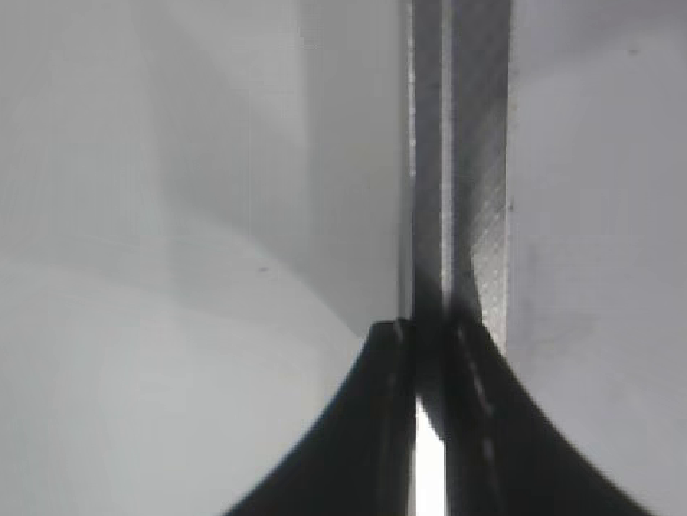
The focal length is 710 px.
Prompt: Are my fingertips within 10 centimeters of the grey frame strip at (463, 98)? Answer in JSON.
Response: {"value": true}

